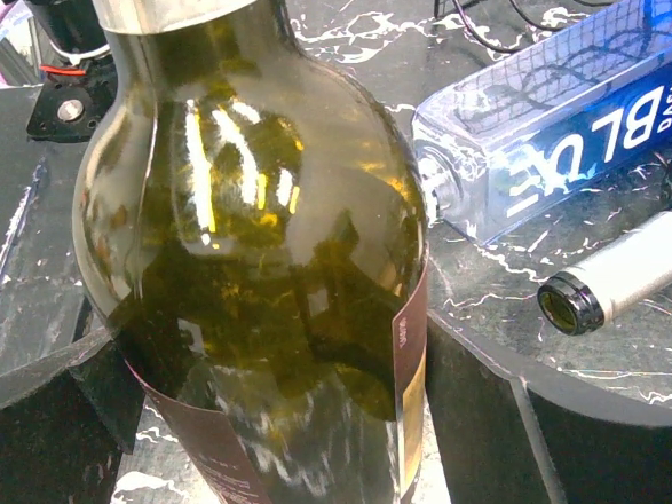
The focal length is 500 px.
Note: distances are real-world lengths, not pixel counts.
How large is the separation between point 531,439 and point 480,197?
0.533 feet

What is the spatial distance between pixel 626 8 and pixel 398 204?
25.5 cm

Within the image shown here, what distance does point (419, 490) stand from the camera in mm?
243

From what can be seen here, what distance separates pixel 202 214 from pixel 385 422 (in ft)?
0.213

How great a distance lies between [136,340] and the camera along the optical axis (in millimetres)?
89

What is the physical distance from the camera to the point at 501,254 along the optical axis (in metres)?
0.294

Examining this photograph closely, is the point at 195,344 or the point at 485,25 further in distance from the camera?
the point at 485,25

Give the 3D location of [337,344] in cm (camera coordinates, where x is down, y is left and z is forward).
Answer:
(1.7, 0.0, 9.1)

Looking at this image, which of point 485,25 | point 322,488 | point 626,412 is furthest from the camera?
point 485,25

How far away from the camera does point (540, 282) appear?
28.5cm

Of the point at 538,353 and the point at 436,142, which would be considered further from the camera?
the point at 538,353

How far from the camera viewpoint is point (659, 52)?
24.1cm

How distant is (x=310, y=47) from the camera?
0.379 m

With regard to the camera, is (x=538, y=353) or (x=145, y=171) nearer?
(x=145, y=171)

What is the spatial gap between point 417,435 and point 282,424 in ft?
0.163

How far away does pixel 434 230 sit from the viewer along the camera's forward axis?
0.995ft

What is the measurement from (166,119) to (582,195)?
0.945 feet

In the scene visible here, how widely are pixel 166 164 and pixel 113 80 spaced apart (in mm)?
351

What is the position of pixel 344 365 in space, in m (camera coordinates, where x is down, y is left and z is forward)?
(0.022, -0.001, 0.095)

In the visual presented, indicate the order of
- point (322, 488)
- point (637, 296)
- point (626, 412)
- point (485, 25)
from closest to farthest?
point (626, 412) → point (322, 488) → point (637, 296) → point (485, 25)

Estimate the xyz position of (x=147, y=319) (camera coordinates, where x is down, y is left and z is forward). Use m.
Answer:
(0.012, 0.033, 0.084)

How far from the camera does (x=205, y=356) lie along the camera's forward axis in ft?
0.283

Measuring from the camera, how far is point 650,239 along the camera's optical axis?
0.227m
